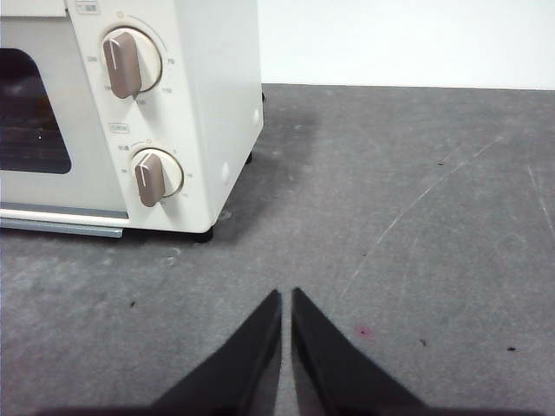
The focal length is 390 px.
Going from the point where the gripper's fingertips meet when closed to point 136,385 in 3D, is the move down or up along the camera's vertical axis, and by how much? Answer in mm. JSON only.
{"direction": "down", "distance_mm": 73}

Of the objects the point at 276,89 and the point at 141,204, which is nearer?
the point at 141,204

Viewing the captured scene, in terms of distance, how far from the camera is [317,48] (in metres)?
0.668

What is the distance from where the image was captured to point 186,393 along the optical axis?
69 millimetres

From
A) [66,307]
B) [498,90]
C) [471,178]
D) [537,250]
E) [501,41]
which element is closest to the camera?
[66,307]

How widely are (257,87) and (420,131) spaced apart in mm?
240

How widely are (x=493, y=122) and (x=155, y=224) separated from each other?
0.479 m

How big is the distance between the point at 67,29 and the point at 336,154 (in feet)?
1.016

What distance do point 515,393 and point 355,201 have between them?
20.7 cm

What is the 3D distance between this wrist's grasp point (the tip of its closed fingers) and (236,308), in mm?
158

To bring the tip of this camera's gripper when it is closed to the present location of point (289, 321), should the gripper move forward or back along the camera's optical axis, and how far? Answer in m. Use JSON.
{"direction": "forward", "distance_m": 0.138}

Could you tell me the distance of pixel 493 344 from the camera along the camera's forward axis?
0.247 metres

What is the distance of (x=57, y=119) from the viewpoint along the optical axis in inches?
10.35

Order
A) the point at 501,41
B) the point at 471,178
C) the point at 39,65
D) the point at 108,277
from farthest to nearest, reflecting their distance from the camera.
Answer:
the point at 501,41, the point at 471,178, the point at 108,277, the point at 39,65

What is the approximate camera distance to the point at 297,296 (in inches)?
4.42

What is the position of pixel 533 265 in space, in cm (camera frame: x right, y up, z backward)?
(19.5, -4.6, -30.7)

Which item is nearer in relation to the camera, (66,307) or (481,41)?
(66,307)

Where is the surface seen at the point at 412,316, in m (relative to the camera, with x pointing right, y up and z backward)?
(0.086, -0.074, -0.265)

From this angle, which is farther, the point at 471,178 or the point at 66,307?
the point at 471,178

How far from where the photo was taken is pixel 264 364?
8.2 cm

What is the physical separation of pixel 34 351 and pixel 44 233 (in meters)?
0.131

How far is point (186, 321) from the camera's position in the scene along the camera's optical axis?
26.3 cm

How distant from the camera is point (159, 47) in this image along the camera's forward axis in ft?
0.729

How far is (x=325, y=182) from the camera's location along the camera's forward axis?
0.416 meters

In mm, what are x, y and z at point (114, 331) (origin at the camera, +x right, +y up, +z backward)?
(-111, -82, -257)

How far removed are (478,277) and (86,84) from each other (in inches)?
11.92

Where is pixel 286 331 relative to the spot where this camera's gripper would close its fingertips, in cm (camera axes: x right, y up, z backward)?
(0.0, -5.2, -13.1)
